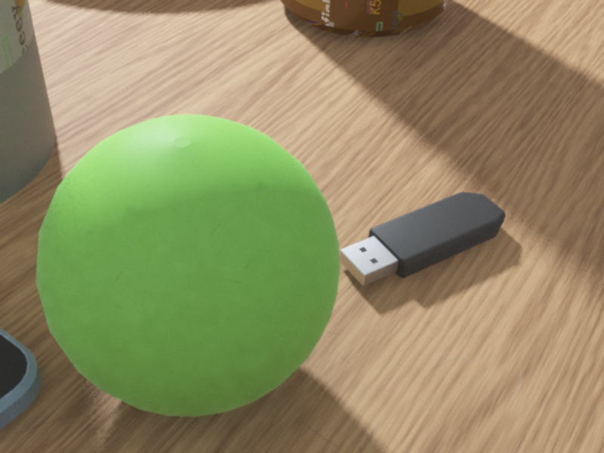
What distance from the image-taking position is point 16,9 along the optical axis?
0.222 metres

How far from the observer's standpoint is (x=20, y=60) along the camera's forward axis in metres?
0.228

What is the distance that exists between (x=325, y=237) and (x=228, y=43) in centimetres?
18.1

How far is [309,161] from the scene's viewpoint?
261 mm

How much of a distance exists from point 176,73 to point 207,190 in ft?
0.549

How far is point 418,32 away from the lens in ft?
1.095

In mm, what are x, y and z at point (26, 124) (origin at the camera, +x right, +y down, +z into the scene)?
(-85, -31, 238)

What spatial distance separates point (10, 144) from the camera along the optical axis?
23.4cm

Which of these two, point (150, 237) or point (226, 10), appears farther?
point (226, 10)

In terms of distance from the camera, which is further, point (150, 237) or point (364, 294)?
point (364, 294)

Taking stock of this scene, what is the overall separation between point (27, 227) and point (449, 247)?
0.410 feet

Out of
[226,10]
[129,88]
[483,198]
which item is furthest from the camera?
[226,10]

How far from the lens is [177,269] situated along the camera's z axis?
141mm

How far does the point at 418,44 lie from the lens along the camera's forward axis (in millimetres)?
326

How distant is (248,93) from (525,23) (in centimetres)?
13.6

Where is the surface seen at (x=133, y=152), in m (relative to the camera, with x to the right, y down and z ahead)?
(-0.033, -0.015, 0.152)

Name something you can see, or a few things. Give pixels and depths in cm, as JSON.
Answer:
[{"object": "plug", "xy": [423, 237], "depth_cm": 22.3}]

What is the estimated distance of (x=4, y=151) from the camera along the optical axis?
233 millimetres
